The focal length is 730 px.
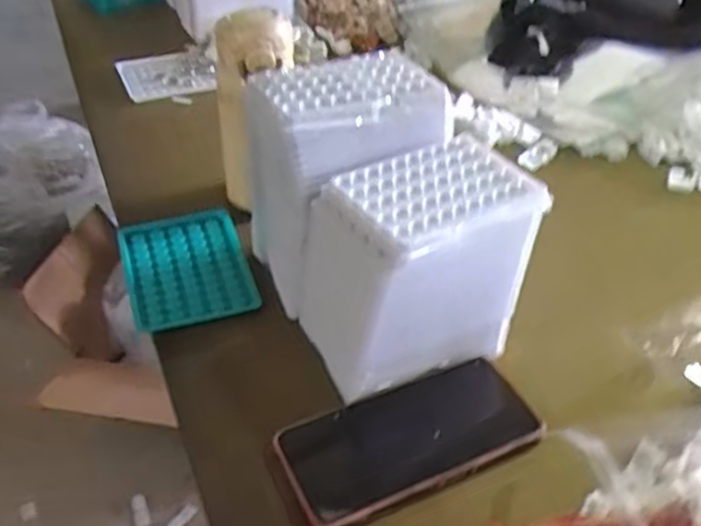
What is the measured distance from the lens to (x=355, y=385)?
0.492m

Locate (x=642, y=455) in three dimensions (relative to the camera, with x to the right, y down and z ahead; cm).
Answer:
(18.7, 12.3, 46.4)

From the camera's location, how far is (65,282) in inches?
52.17

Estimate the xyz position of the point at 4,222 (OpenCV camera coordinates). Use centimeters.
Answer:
(-73.1, -8.5, 156.0)

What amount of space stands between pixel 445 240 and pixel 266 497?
188 mm

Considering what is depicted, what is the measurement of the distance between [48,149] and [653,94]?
4.233 feet

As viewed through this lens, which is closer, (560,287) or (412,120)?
(412,120)

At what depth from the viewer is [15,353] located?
1.439 meters

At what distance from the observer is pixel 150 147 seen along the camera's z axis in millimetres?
914

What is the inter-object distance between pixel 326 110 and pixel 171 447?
2.983 ft

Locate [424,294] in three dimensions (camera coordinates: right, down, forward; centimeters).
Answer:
(4.7, 2.0, 46.2)

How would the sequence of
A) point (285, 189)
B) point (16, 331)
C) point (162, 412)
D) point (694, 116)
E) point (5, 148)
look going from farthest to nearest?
1. point (5, 148)
2. point (16, 331)
3. point (162, 412)
4. point (694, 116)
5. point (285, 189)

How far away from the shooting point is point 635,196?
72.7 cm

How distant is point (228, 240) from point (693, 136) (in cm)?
49.0

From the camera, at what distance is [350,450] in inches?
18.79

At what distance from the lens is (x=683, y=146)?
74.5cm

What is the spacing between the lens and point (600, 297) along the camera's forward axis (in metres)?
0.777

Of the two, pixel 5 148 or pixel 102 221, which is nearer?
pixel 102 221

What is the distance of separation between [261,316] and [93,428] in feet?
2.887

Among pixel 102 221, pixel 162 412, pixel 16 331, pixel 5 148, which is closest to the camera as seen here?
pixel 162 412

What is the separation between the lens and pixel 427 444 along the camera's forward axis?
1.601ft

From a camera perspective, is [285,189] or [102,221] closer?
[285,189]

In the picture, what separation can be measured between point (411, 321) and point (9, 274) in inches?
51.20
